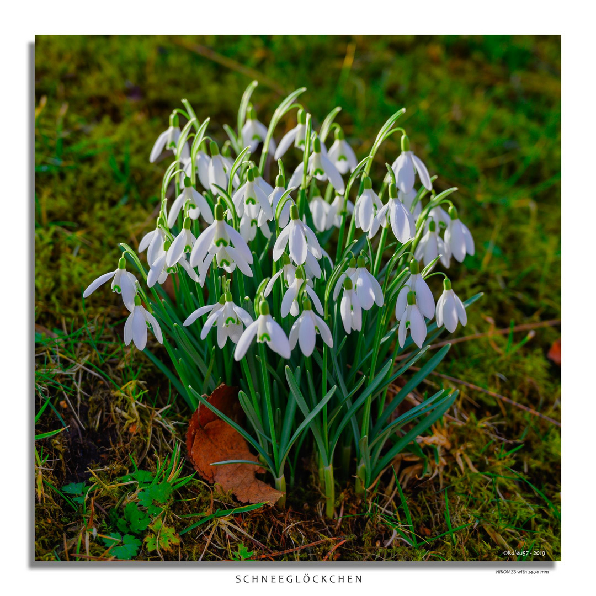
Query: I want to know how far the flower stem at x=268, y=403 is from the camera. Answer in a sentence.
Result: From the lens, the flower stem at x=268, y=403 is about 0.353 meters away.
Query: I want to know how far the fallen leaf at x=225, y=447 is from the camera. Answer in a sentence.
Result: From the lens, the fallen leaf at x=225, y=447 is about 0.383 meters away.
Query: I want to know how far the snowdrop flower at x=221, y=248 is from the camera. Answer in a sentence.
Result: From the lens, the snowdrop flower at x=221, y=248 is about 0.332 meters away.
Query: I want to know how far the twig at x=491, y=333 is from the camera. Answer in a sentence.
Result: From the lens, the twig at x=491, y=333 is about 0.470 meters away.
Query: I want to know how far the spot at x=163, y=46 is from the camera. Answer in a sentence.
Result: From the lens, the spot at x=163, y=46 is about 0.557 meters away.
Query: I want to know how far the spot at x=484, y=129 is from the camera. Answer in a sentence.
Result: From the lens, the spot at x=484, y=129 is about 0.575 meters away.
